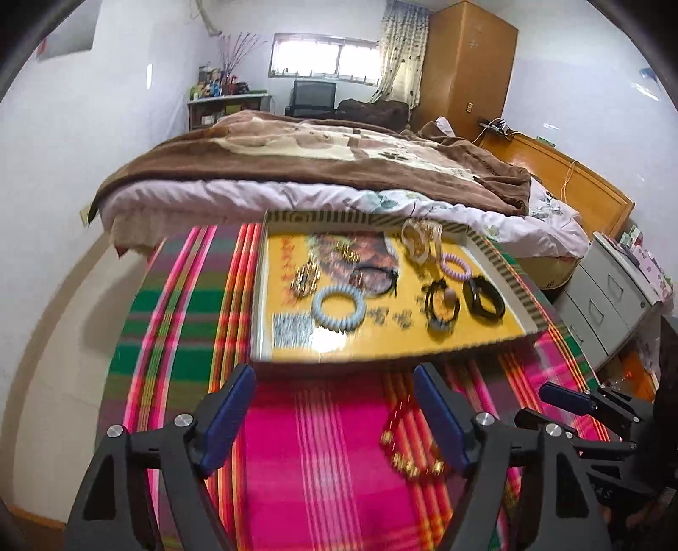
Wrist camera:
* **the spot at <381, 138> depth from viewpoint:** 140.1 centimeters
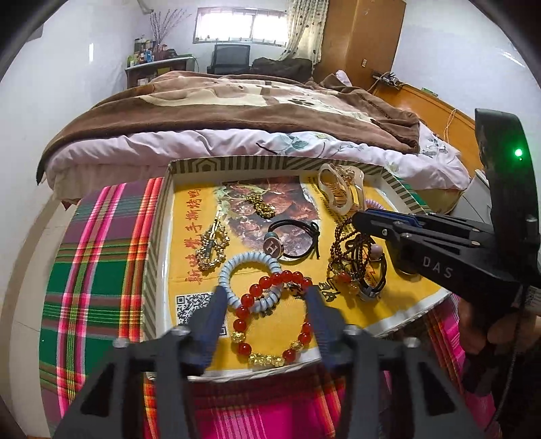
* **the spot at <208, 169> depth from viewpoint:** 24.2 centimeters
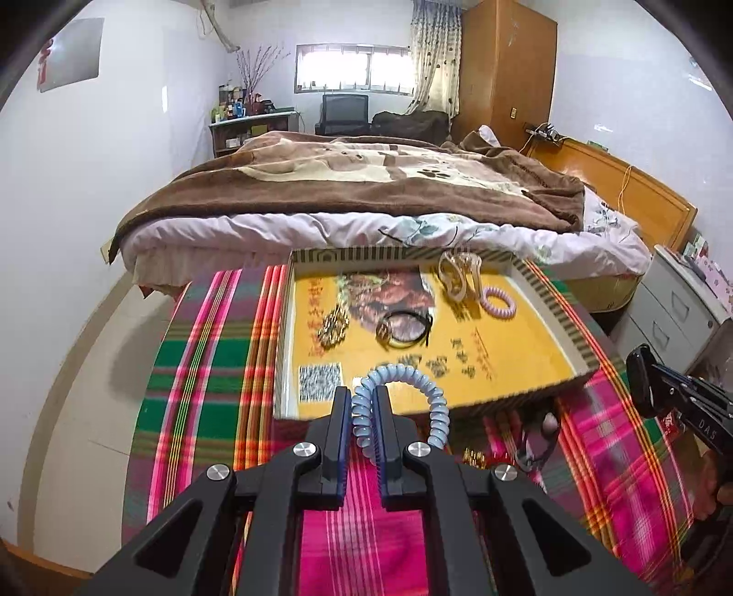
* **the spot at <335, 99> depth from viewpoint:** 198.2 centimeters
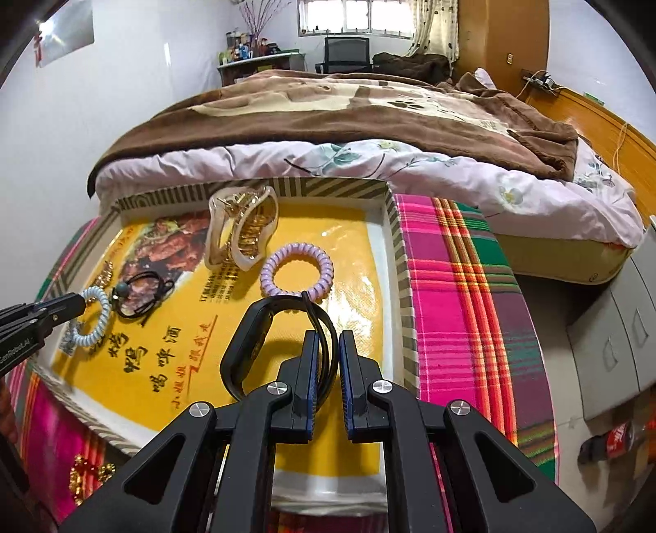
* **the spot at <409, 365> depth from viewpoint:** 11.1 centimeters
